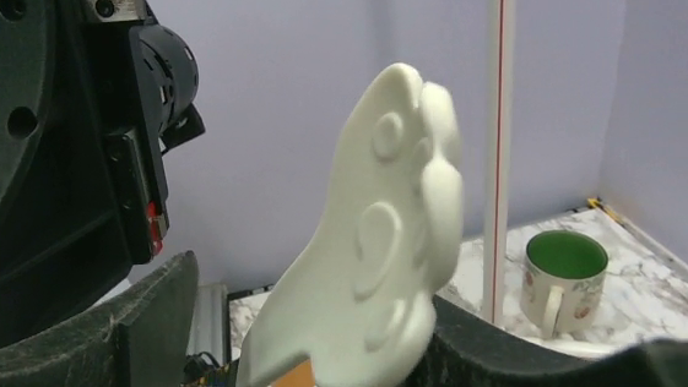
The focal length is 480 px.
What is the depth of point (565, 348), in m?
0.636
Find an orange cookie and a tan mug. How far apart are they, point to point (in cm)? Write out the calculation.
Orange cookie: pixel (293, 386), depth ≈ 69.9 cm
Tan mug: pixel (567, 262), depth ≈ 69.4 cm
Difference across the image ≈ 43.7 cm
Depth difference = 69.9 − 69.4 = 0.5 cm
Total distance = √(difference across the image² + depth difference²) = √(43.7² + 0.5²) = 43.7 cm
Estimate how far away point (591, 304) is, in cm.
65.6
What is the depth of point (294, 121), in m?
0.752
